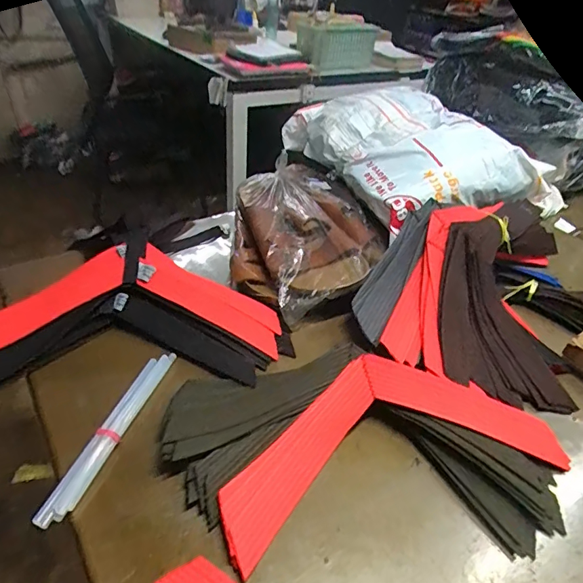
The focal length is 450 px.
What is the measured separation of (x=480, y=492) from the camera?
1.357ft

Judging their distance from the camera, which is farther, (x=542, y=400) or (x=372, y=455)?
(x=542, y=400)

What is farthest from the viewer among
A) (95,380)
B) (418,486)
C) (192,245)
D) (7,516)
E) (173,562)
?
(7,516)

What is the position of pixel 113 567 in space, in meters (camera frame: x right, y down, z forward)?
(-0.135, 0.209, 0.341)

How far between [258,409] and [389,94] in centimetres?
55.4

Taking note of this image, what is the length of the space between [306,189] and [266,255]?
0.15 metres

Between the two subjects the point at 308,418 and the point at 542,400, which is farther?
the point at 542,400

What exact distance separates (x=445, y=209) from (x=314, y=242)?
0.549 feet

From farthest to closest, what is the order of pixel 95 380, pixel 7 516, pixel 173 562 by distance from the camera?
pixel 7 516 → pixel 95 380 → pixel 173 562

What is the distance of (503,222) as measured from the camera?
566mm

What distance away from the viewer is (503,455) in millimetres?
426

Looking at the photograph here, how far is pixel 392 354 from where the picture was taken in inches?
18.68

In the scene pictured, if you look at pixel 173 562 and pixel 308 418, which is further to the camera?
pixel 308 418

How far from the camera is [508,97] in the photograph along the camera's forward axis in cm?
71.7

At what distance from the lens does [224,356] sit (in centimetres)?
51.2

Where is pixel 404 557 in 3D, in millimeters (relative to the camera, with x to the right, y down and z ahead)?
(91, 215, 365)

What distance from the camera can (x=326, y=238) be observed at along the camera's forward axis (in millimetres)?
589

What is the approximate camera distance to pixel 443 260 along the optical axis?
533 mm

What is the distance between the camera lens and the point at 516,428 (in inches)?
17.54

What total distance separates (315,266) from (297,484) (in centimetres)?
26.9

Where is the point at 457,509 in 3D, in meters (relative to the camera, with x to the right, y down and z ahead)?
(0.148, 0.194, 0.401)

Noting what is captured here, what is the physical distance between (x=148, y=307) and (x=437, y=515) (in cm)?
36.4

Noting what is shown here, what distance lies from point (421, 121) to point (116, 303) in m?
0.49
